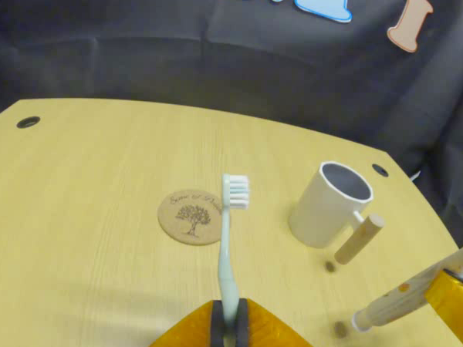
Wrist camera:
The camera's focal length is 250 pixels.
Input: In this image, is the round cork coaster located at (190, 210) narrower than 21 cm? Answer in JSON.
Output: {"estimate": true}
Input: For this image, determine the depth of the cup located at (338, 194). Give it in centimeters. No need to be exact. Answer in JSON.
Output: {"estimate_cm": 28}
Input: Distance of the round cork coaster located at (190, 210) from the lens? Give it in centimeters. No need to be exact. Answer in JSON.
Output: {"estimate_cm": 36}
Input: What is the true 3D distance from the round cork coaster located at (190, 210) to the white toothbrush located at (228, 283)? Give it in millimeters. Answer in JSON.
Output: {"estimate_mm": 227}
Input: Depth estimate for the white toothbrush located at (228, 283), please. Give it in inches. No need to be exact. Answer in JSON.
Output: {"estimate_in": 6}
